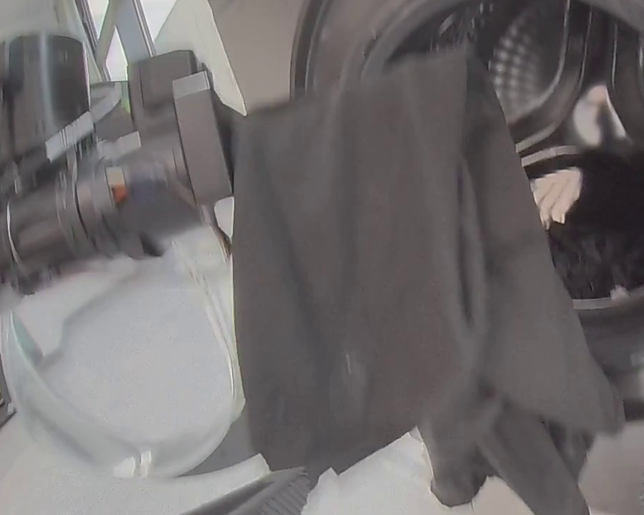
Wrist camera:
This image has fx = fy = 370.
| the surface at (605, 480) depth estimate (mm) | 309 |
| the surface at (625, 437) camera range (mm) | 258 |
| the surface at (602, 285) observed depth (mm) | 303 |
| the surface at (630, 376)-the surface at (619, 273) closer to camera | surface at (630, 376) |
| the surface at (319, 1) depth from viewpoint (mm) | 286 |
| the surface at (602, 285) to the surface at (630, 376) dist (mm) | 109 |
| estimated 3D distance, the surface at (619, 273) to the surface at (605, 480) (mm) | 264 |
| straight-line distance the surface at (319, 1) to the surface at (625, 437) (mm) | 495 |
